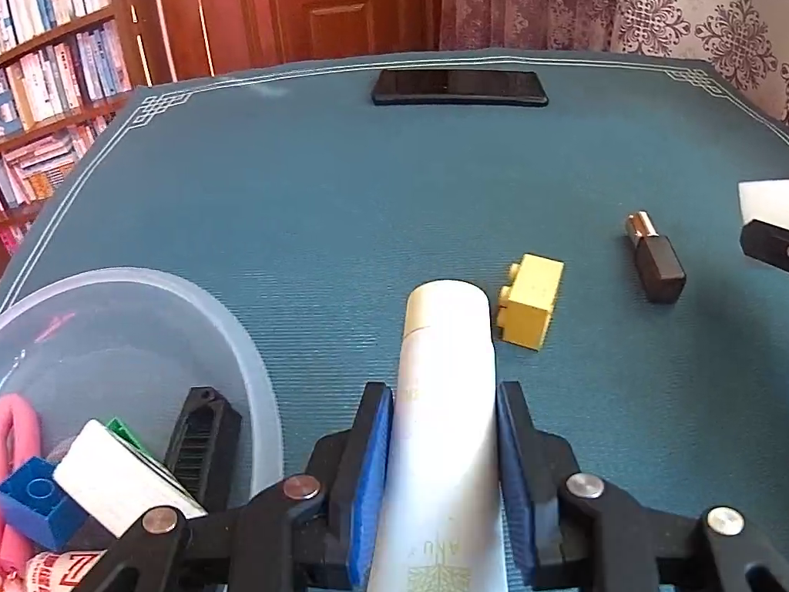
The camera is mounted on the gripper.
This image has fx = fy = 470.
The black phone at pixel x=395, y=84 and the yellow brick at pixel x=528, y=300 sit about 31.0 centimeters from each other.
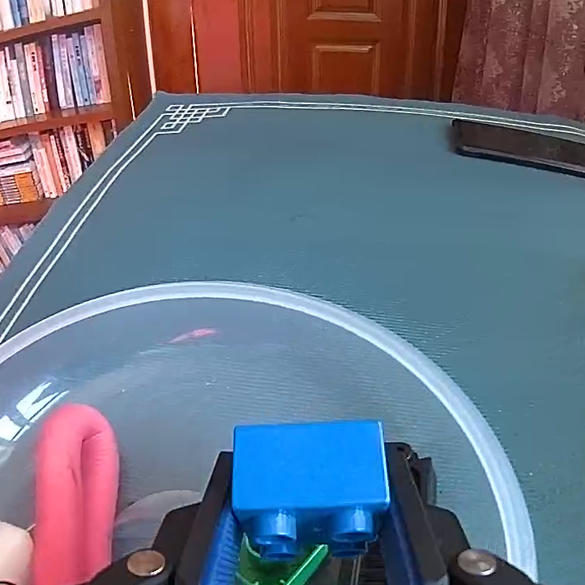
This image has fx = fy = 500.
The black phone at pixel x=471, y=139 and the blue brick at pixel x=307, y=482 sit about 40.1 centimeters from each other.
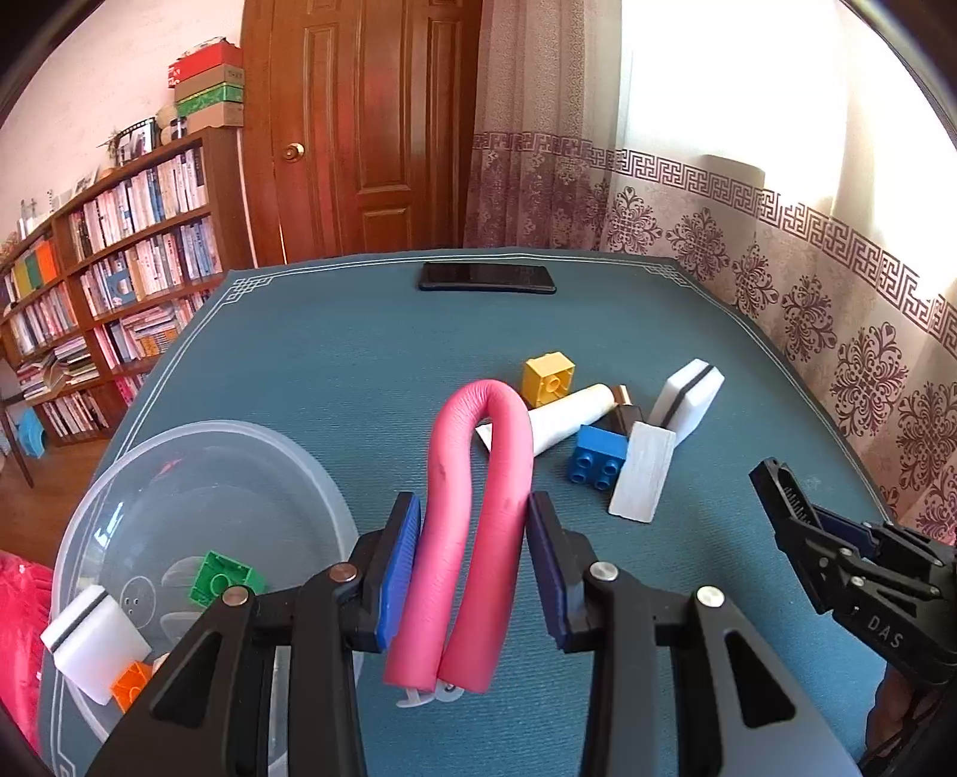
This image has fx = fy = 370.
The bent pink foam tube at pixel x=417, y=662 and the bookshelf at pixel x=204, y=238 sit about 132.3 centimeters from each other.
